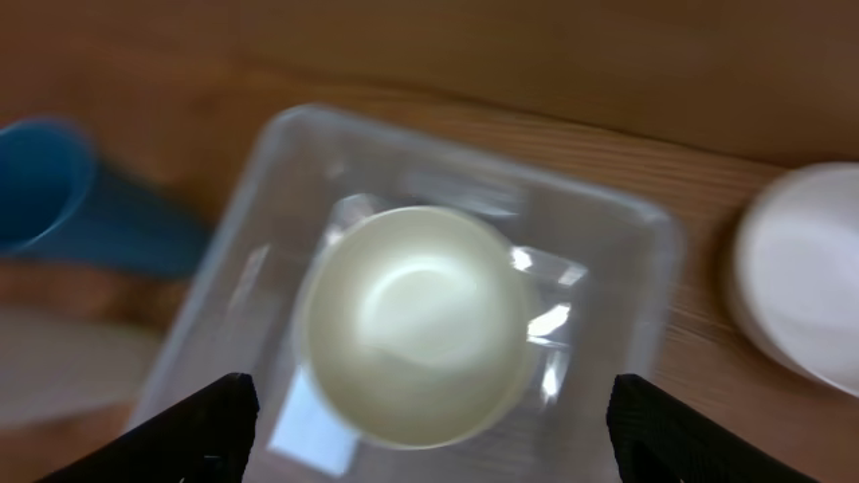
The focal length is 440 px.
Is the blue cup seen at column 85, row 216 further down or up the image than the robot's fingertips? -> up
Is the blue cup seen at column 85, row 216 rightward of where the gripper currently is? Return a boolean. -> false
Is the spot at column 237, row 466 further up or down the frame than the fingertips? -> down
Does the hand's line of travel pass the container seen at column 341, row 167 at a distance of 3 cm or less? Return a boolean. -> false
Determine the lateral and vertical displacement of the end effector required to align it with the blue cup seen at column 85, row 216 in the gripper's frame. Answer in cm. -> 21.7 cm left; 2.9 cm down
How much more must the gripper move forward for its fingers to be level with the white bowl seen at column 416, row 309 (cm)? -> 22.3 cm
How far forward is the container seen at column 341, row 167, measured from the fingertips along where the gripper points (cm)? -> 27.1 cm
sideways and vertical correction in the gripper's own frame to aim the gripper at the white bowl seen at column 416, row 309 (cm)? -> 0.9 cm left; 12.4 cm down
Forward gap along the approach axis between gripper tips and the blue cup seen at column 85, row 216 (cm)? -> 18.1 cm
